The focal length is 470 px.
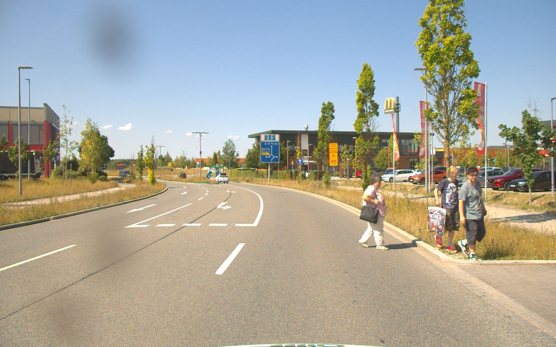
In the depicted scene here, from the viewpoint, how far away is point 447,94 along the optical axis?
41.5 ft

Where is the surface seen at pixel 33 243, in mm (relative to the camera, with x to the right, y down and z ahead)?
(-5694, 1591, 10685)

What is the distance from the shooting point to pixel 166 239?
34.5 ft

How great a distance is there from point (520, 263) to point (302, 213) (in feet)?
33.3

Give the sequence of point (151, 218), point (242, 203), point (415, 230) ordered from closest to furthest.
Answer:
point (415, 230), point (151, 218), point (242, 203)

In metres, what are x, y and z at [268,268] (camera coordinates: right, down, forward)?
(-0.23, 1.48, 7.44)

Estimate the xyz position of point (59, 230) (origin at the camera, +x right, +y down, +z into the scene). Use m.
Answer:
(-6.28, 1.61, 13.14)

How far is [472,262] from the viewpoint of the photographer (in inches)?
302

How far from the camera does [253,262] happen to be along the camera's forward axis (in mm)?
7867

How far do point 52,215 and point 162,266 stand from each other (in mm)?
11152

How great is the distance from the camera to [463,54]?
482 inches

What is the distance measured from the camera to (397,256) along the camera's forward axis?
880 centimetres

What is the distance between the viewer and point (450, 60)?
39.8ft

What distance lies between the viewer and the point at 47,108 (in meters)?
75.2

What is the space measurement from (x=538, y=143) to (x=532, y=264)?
63.2ft

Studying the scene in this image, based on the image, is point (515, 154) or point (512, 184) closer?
point (515, 154)

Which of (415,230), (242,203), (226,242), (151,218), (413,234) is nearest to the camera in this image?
(226,242)

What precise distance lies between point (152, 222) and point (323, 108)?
21.9 m

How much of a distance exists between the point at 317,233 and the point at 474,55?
237 inches

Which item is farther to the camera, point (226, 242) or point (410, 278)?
point (226, 242)

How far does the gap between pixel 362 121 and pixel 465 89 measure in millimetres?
10717

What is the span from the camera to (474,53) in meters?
12.1

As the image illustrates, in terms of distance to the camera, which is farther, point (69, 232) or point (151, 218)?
point (151, 218)
